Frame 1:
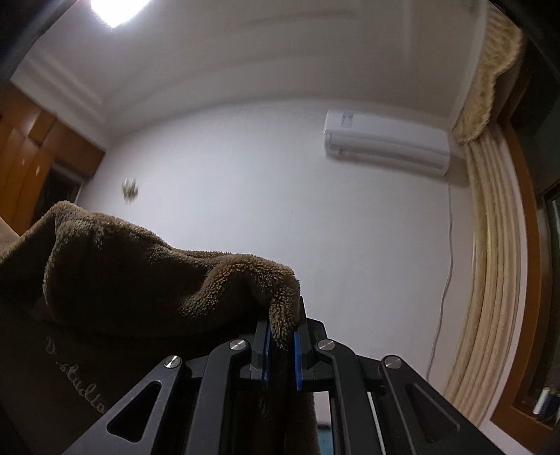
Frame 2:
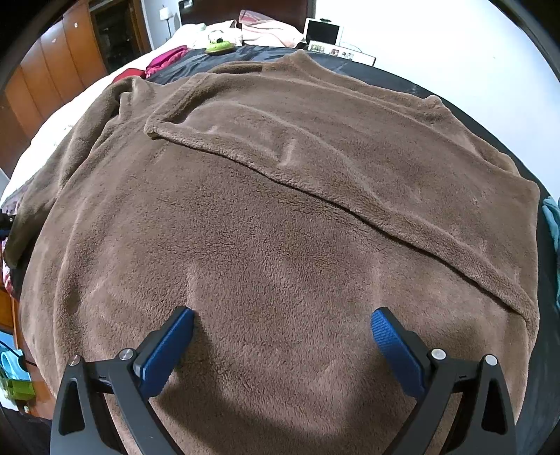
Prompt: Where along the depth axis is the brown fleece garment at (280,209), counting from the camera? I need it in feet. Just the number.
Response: 0.4

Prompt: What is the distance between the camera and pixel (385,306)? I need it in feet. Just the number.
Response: 0.3

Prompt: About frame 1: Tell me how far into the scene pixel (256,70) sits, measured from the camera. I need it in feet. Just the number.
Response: 4.4

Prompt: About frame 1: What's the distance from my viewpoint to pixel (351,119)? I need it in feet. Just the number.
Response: 3.7

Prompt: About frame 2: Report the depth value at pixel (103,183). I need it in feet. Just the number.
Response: 0.5

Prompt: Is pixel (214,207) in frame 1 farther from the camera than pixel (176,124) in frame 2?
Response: yes

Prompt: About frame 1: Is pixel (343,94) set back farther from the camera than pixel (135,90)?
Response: no

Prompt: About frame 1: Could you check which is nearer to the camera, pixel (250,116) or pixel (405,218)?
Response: pixel (405,218)

